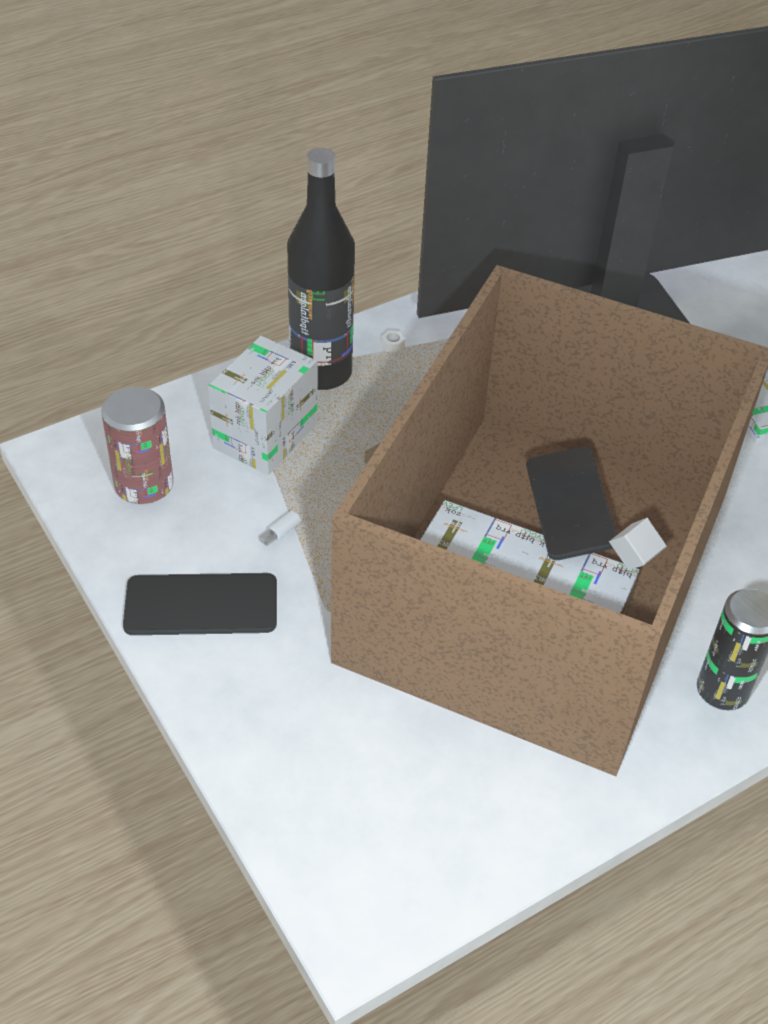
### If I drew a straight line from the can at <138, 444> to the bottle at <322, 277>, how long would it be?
That's roughly 0.28 m.

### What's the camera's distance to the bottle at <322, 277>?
Looks like 1.48 m.

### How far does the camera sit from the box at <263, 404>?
Somewhere near 1.44 m.

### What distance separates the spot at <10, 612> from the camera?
The camera is 2.14 m from the spot at <10, 612>.

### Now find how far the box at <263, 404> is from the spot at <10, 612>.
Around 0.89 m, point to point.

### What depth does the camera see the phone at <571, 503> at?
The depth is 1.37 m.

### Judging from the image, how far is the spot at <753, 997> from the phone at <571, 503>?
My estimate is 0.81 m.

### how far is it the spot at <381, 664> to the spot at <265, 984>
It's about 0.67 m.

